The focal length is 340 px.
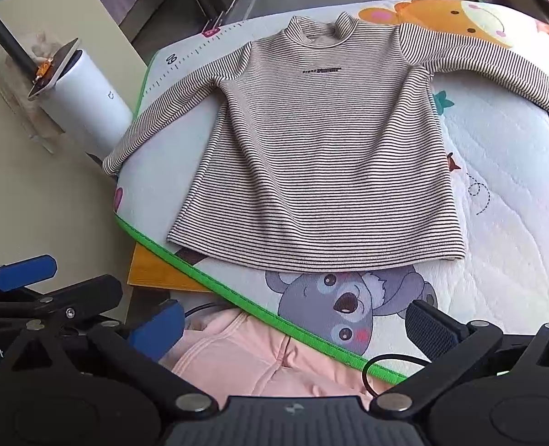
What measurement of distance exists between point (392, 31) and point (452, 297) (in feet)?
1.310

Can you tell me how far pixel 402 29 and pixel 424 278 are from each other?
38.0 centimetres

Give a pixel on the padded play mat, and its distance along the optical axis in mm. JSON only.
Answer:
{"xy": [532, 222], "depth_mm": 285}

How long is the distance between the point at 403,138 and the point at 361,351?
0.240m

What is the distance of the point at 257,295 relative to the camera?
13.85 inches

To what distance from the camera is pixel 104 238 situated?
2.883 ft

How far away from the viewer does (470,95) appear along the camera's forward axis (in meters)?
0.374

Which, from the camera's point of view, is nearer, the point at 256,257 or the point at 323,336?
the point at 323,336

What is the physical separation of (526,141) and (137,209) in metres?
0.529

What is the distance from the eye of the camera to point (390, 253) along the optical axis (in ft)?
1.042

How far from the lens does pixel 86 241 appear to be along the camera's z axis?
2.677ft

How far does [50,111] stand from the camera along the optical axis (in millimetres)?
534

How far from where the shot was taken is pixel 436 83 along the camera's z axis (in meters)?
0.402

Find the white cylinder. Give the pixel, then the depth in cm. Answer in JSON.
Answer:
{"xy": [89, 110], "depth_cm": 54.8}

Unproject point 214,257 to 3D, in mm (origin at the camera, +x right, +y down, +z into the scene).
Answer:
(-68, 39, 381)

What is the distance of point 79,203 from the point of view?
0.789 metres

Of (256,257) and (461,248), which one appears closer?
(461,248)

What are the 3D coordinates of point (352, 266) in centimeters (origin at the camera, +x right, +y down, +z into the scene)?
(7.5, 4.2, 32.3)

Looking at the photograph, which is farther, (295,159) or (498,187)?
(295,159)
